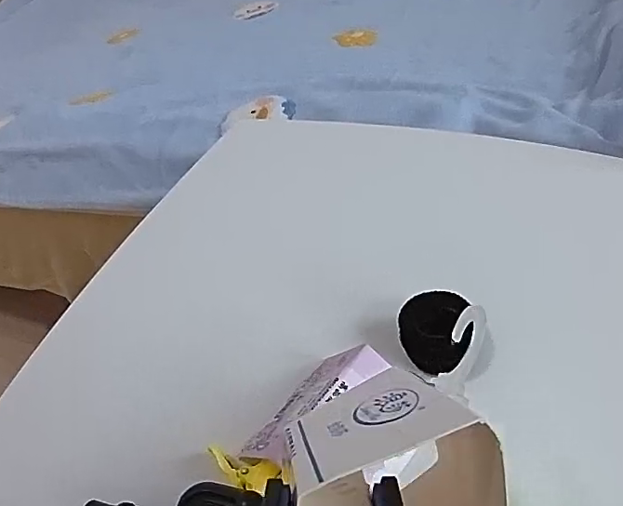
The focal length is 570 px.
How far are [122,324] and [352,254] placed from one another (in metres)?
0.137

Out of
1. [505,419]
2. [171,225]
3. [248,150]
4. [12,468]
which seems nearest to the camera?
[505,419]

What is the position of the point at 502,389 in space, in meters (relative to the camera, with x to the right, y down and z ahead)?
(0.083, 0.057, 0.234)

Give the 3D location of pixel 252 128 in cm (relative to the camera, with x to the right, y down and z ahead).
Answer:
(-4.8, -10.2, 45.9)

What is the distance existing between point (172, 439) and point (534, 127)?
0.364m

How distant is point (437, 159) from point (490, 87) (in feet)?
0.682

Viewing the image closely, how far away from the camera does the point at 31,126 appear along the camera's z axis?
0.748 m

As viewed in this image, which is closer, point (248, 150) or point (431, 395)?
point (431, 395)

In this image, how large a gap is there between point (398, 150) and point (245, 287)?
15.2 cm

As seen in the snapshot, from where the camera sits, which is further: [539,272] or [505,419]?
[539,272]

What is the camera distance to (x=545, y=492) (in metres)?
0.194

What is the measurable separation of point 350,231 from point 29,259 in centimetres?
70.6

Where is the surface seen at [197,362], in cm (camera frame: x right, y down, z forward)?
(-5.8, 5.4, 28.0)

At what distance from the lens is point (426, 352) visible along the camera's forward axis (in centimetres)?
24.1

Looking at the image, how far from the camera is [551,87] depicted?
56.9cm

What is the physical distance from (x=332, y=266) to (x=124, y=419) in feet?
0.449

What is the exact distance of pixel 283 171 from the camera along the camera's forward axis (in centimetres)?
39.8

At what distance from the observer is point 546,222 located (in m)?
0.309

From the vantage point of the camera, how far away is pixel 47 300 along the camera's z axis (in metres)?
1.145

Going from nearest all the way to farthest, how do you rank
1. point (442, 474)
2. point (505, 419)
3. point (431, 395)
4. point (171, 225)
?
point (442, 474), point (431, 395), point (505, 419), point (171, 225)

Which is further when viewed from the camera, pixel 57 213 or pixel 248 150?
pixel 57 213

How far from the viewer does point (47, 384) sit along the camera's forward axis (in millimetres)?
291

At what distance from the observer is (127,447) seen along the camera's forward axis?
249 millimetres
